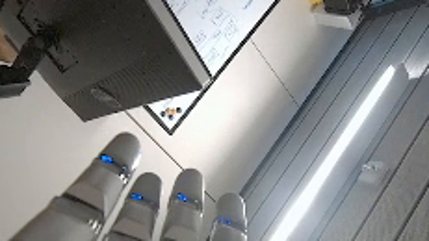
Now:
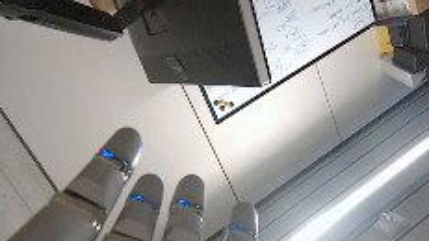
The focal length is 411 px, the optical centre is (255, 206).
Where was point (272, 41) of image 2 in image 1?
[199, 32]
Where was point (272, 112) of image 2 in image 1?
[222, 102]
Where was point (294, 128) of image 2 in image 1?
[249, 111]
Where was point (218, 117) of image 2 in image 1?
[169, 128]
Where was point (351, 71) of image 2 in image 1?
[288, 34]
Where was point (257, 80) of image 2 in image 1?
[195, 81]
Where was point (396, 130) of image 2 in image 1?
[349, 77]
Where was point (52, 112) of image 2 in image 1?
out of view
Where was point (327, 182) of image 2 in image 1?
[298, 153]
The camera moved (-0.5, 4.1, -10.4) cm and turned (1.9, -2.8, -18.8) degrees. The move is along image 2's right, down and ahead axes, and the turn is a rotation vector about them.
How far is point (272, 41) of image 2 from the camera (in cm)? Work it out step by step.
In image 1: (199, 32)
Lens distortion: small, but non-square pixels can throw off triangulation
Estimated depth: about 227.4 cm
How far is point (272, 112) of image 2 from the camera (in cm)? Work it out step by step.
In image 1: (222, 102)
Lens distortion: small, but non-square pixels can throw off triangulation
Estimated depth: about 268.1 cm
